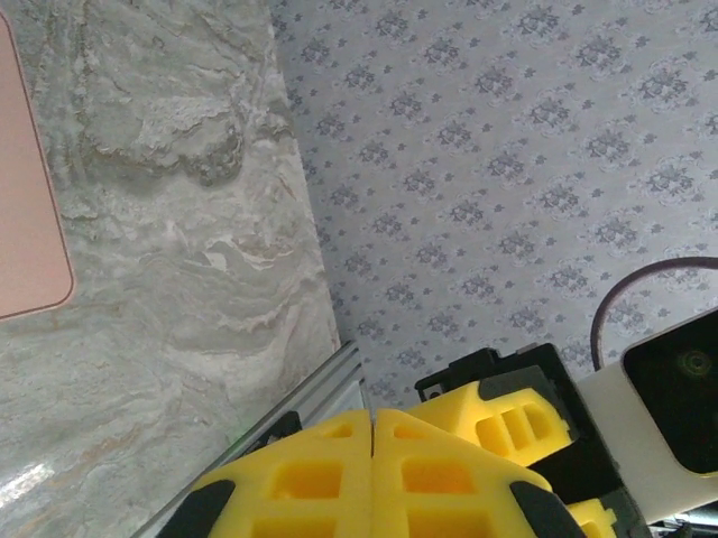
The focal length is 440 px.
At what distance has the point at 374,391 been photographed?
2.634 ft

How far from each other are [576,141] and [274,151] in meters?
0.41

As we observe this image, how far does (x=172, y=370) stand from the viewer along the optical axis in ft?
1.41

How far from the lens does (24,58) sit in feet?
1.10

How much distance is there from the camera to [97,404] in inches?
14.11

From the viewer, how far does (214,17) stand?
535mm

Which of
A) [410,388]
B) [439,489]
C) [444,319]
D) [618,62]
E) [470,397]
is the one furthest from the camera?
[410,388]

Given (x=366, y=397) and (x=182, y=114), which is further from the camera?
(x=366, y=397)

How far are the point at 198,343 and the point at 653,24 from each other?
2.122ft

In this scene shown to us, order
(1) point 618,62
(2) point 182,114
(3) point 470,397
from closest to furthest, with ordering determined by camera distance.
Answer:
(3) point 470,397 < (2) point 182,114 < (1) point 618,62

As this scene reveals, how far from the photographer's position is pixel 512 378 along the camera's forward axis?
0.14 meters

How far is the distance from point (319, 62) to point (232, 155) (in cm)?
26.2

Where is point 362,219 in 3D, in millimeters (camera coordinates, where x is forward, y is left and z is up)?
(732, 3, 84)

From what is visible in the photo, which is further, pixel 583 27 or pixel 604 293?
pixel 604 293

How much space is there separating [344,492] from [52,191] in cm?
28.1

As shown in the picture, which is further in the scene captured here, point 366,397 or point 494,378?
point 366,397

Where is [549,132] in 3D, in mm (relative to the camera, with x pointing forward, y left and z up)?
(597, -252, 187)

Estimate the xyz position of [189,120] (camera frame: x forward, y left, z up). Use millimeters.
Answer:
(480, 192, 164)

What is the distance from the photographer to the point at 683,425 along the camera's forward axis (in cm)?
13.6

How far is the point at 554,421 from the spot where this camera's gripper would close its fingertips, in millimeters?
75

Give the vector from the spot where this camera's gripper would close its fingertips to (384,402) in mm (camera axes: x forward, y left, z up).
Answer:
(708, -35, -207)

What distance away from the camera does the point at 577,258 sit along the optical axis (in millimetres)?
620

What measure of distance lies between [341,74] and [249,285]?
371 millimetres

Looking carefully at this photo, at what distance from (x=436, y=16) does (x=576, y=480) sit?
2.085ft

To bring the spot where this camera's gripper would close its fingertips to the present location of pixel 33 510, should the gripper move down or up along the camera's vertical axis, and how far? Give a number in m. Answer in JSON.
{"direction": "down", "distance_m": 0.136}

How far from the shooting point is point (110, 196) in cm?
38.8

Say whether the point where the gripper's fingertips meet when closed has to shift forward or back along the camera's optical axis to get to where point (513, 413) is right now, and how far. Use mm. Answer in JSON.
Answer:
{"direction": "forward", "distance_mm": 37}
